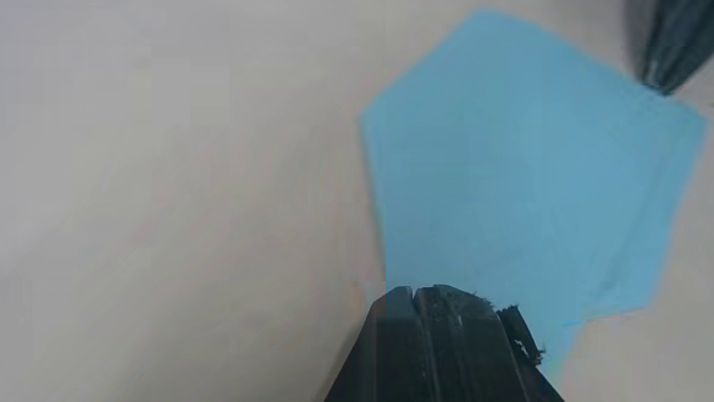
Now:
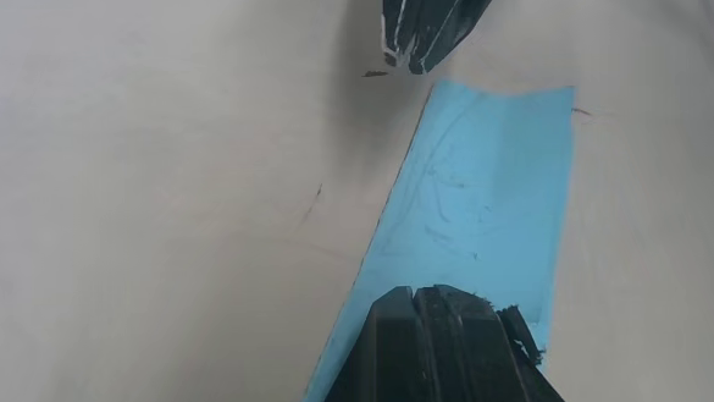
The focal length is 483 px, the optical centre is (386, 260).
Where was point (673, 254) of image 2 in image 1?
out of view
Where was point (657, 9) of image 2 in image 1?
out of view
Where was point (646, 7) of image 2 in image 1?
out of view
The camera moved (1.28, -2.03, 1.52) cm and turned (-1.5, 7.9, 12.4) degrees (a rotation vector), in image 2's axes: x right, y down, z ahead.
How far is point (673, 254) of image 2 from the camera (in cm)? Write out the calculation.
Match in image 1: out of view, so can't triangulate
Estimated depth ≈ 11.9 cm
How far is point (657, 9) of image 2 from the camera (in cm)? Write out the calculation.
Match in image 1: out of view, so can't triangulate
Estimated depth ≈ 16.8 cm
